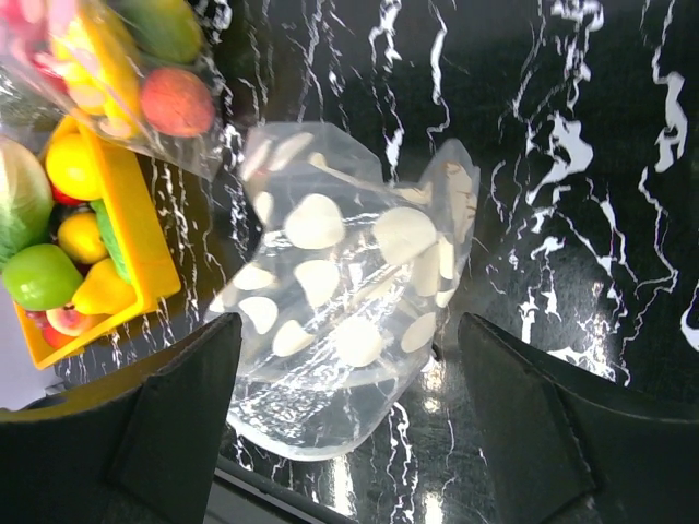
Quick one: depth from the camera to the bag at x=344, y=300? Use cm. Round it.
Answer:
22 centimeters
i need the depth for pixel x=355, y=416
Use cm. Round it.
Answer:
26 centimeters
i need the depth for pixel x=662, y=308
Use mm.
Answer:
255 millimeters
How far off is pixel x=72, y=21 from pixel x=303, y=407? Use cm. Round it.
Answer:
33 centimeters
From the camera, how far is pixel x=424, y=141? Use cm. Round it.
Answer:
32 centimeters
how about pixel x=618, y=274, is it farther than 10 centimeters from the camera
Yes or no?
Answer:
yes
